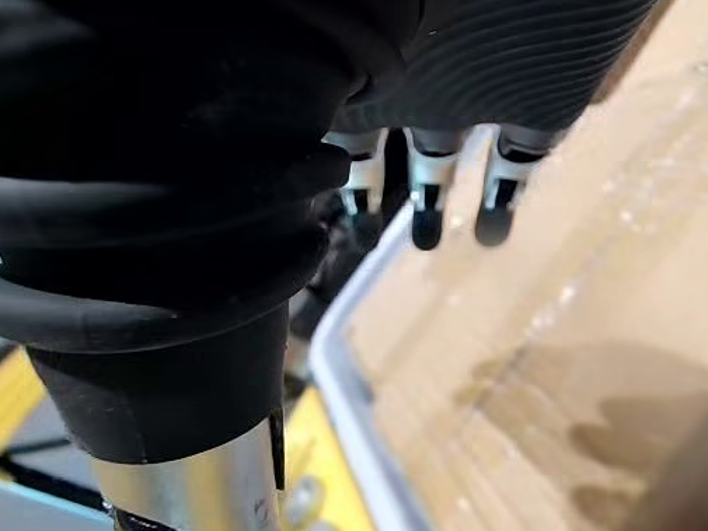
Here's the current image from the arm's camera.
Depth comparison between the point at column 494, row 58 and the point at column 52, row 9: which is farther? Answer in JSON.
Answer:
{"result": "point at column 494, row 58"}
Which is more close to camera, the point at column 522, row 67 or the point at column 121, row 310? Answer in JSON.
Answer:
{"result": "point at column 121, row 310"}
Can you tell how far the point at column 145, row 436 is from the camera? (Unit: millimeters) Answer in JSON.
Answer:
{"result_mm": 63}
